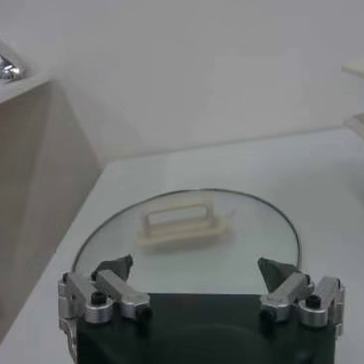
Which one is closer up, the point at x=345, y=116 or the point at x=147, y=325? The point at x=147, y=325.
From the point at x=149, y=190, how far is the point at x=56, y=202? 334 mm.
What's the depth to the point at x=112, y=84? 653 mm.
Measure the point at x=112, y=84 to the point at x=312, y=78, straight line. 395 mm.
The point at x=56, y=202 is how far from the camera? 785 mm.
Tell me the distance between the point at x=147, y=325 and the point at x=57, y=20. 627 mm.
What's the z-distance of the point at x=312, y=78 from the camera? 627 mm.
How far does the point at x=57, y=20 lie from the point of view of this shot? 604 mm.
